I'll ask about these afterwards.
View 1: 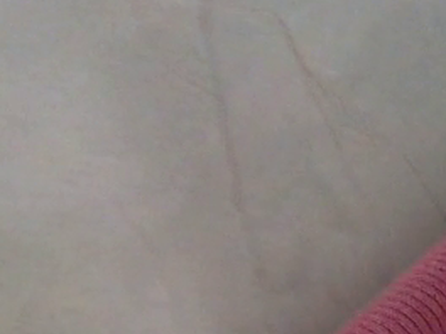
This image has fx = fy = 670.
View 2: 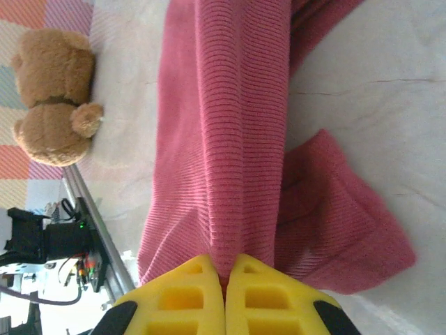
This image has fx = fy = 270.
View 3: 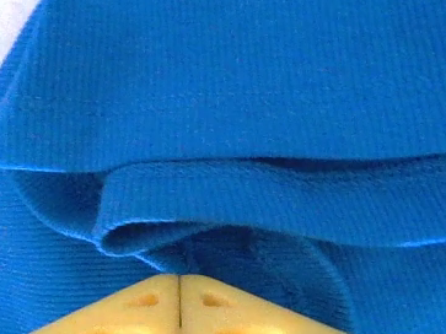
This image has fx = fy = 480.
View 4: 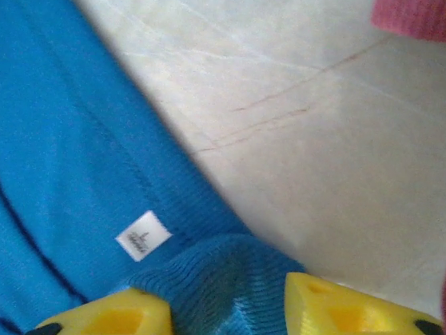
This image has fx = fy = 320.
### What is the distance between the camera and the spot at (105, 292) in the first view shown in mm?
113 mm

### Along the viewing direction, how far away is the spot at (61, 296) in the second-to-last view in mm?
123 mm

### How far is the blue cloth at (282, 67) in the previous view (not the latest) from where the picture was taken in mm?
105 mm

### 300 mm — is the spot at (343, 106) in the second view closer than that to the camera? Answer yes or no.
yes

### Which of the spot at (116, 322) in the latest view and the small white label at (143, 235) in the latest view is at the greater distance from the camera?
the small white label at (143, 235) in the latest view

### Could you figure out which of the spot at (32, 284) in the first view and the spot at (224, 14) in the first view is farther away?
the spot at (224, 14) in the first view

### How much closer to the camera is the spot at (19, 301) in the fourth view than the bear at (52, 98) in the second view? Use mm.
301 mm

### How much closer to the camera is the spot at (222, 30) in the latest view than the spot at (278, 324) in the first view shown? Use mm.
36 mm

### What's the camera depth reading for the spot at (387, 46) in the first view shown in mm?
149 mm

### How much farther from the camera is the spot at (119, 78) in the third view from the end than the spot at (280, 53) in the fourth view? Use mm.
325 mm

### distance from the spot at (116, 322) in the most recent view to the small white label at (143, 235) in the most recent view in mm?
47 mm

